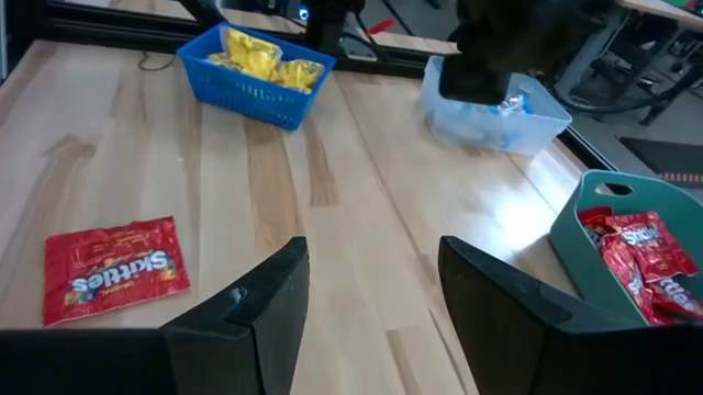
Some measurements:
> Align with the red packet at (113, 268): left or right? Answer in a sentence.
To bring the tool in line with the red packet at (113, 268), nudge it left.
> Tool tip moves 6.8 centimeters along its heading. Still short of the red packet at (113, 268) afterwards? True or false?
true
> How far would my fingertips travel in a straight line to get to the blue basket at (225, 88)? A rough figure will do. Answer in a sentence.
The separation between the fingertips and the blue basket at (225, 88) measures 34 centimeters.
> What's the left-right separation from the fingertips to the crinkled yellow packet at (253, 53)? A rough figure will do. Answer in a sentence.
With respect to the gripper tips, the lateral displacement of the crinkled yellow packet at (253, 53) is 12 centimeters left.
